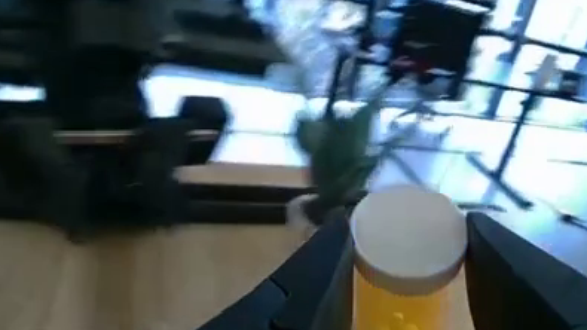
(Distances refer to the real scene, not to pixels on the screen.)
distance from point (205, 257) to point (559, 229) = 2.72 m
distance from point (439, 136) to point (2, 286) = 3.42 m
distance from point (519, 228) to point (69, 314) = 2.65 m
point (69, 314) depth from viewpoint = 0.49 m
point (559, 229) observed depth = 2.69 m
camera range to point (2, 286) = 0.51 m
viewer distance to point (519, 228) = 2.64 m
point (205, 257) z distance from camera = 0.60 m
